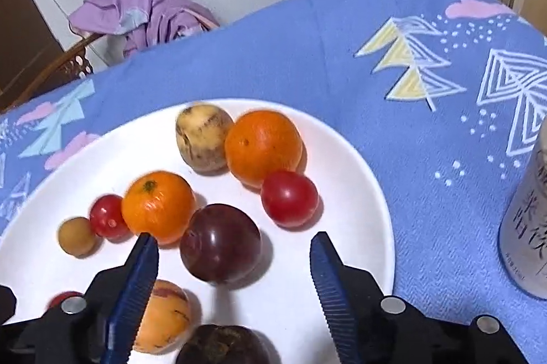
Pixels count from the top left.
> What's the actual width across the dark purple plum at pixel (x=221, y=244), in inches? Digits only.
1.5
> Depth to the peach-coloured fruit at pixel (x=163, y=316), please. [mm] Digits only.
140
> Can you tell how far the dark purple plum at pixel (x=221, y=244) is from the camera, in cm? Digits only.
14.6
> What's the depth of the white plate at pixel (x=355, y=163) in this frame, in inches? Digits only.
6.8
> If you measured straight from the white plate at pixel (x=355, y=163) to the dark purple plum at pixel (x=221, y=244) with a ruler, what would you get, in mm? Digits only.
82
